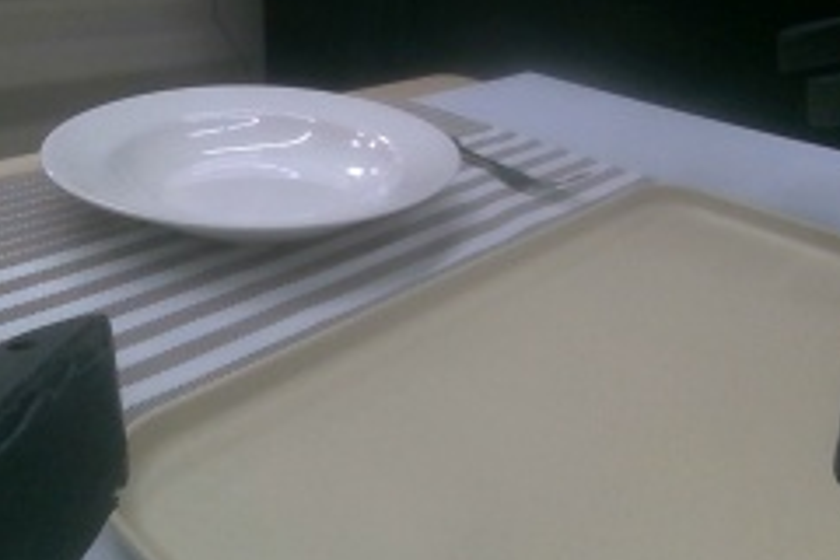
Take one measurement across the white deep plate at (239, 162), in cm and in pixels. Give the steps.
True size ≈ 20.3 cm
Edges: (43, 164), (456, 164)
Apparent size = 456 - 43 = 413 px
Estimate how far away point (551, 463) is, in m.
0.249
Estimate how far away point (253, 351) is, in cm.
29.5
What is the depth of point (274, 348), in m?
0.297
